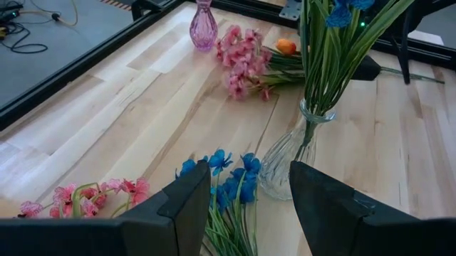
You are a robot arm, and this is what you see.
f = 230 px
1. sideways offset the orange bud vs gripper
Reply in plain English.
The horizontal offset in the image from the tool tip to the orange bud is 4.2 inches to the right.
